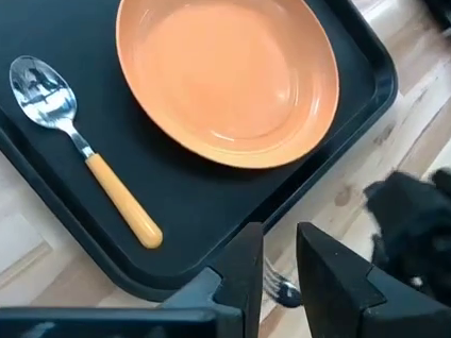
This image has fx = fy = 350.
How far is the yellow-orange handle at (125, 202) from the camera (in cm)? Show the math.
Physical size ≈ 9.9 cm
Opposite edges: (90, 155), (158, 246)
Size in the image = √((158 − 90)² + (246 − 155)²) = 114 px
Distance = focal length × physical size / size in the image = 350 × 9.9 / 114 = 30.4 cm
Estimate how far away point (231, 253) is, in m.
0.082
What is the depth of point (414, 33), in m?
0.562
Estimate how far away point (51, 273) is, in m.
0.277
